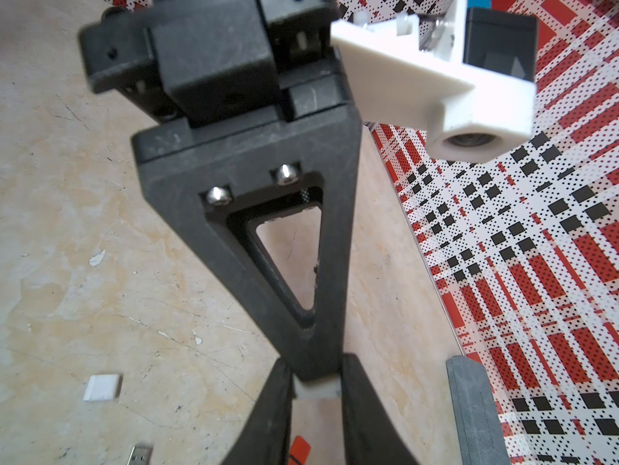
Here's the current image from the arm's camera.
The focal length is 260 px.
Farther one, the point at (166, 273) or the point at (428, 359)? point at (428, 359)
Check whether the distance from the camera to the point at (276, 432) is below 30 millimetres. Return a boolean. false
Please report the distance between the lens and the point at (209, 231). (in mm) 77
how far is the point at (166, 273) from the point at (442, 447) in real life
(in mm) 420
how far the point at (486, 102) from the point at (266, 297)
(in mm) 102
